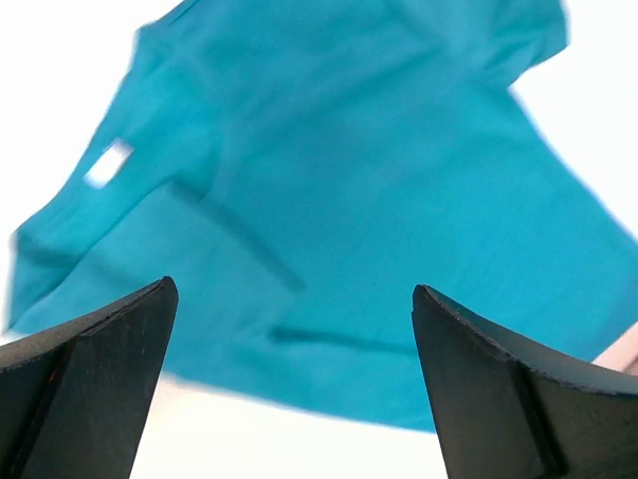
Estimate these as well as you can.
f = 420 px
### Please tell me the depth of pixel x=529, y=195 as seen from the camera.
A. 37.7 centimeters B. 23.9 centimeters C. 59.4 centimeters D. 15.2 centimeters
A.

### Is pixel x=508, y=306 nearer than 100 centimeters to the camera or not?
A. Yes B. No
A.

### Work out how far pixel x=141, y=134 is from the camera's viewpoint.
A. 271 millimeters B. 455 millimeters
A.

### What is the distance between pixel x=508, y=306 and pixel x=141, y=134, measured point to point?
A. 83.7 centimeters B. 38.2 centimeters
B.

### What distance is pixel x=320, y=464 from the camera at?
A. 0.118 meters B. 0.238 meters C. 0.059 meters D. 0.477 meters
D.

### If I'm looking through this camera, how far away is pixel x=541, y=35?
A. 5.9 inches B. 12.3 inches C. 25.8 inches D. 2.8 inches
B.

